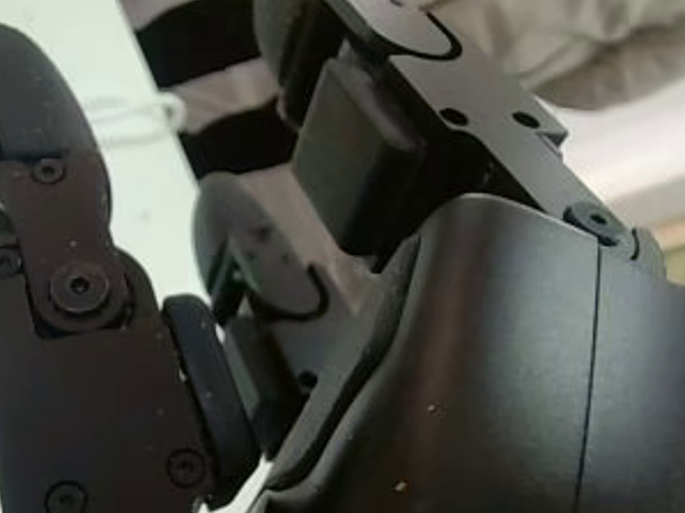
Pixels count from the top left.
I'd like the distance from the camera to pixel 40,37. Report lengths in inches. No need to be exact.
16
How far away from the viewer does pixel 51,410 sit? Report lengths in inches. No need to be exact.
3
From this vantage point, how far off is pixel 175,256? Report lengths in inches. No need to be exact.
17
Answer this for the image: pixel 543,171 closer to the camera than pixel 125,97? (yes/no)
yes
